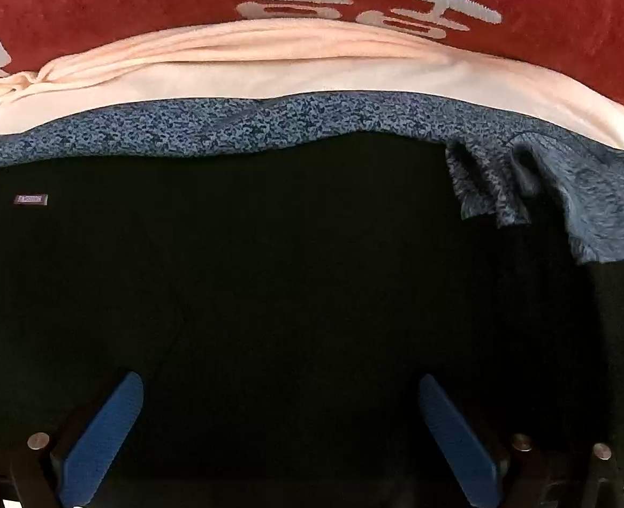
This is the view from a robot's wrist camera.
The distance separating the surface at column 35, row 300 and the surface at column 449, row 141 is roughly 19 cm.
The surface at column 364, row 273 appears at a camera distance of 12 cm.
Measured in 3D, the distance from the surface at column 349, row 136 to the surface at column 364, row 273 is 6 cm.
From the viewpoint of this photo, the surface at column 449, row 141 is 13 cm away.
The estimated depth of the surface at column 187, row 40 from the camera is 16 cm.
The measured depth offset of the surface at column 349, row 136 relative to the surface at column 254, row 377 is 3 cm.
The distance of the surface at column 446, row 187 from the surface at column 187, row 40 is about 17 cm.
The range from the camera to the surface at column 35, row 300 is 10 cm.
